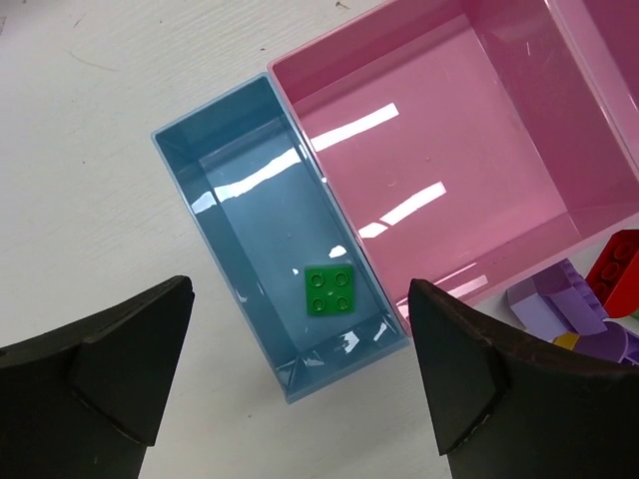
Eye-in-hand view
If the small green brick at 329,283 drifted to the left in the image and the purple lego at 555,303 didn't move, would the two get closer horizontally?
=> no
If this image were projected onto a thin screen and watched from in front of the screen, would the small green brick at 329,283 appear to the right or left of the purple lego at 555,303?
=> left
